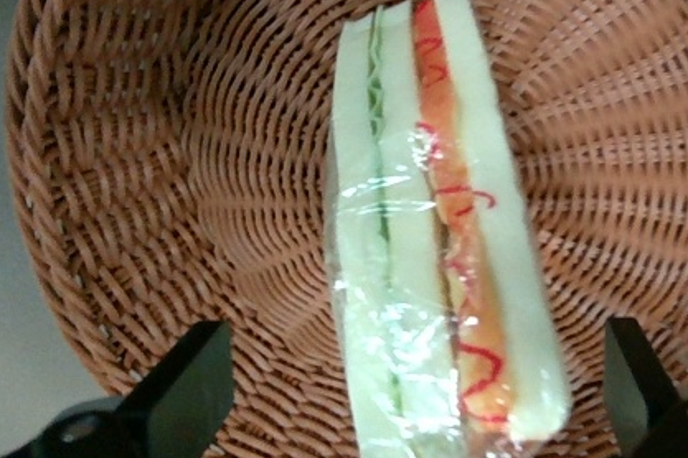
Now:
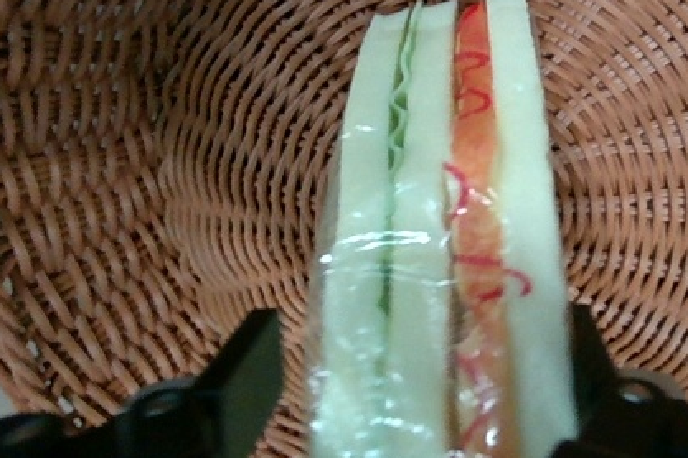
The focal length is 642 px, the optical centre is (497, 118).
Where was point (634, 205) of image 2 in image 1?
[586, 154]
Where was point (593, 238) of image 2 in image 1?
[555, 186]
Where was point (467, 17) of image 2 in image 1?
[420, 11]
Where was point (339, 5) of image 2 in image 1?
[319, 17]
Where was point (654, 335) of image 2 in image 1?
[620, 264]
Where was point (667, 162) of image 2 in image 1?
[609, 114]
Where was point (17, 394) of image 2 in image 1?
[96, 369]
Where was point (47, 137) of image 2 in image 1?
[94, 155]
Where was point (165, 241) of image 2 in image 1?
[201, 236]
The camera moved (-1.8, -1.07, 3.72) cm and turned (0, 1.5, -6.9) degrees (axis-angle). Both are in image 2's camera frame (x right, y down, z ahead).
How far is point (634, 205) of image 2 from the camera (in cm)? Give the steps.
In image 1: (586, 154)
Lens distortion: small
With the camera's turn undone = (586, 154) rotated by (0, -1.5, 6.9) degrees = (564, 163)
Parallax in x = 564 - 634 = -70 px
Pixels from centre = 564 - 497 = 67 px
Depth = (focal length * move right - pixels from centre * move ahead) / parallax = (642 * (-1.8) - 67 * 3.72) / (-70) = (-1155.6 - 249.24) / (-70) = -1404.84 / (-70) = 20.1 cm
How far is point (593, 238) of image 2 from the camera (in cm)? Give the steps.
In image 1: (555, 186)
Lens distortion: small
With the camera's turn undone = (555, 186) rotated by (0, -1.5, 6.9) degrees = (530, 191)
Parallax in x = 530 - 593 = -63 px
Pixels from centre = 530 - 497 = 33 px
Depth = (focal length * move right - pixels from centre * move ahead) / parallax = (642 * (-1.8) - 33 * 3.72) / (-63) = (-1155.6 - 122.76) / (-63) = -1278.36 / (-63) = 20.3 cm
